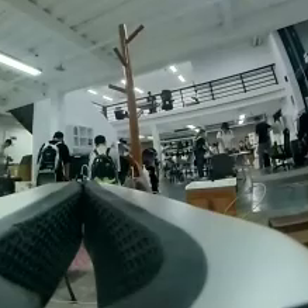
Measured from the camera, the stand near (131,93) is 85 centimetres away.
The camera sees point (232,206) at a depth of 305 centimetres.
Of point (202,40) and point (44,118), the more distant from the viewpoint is point (44,118).
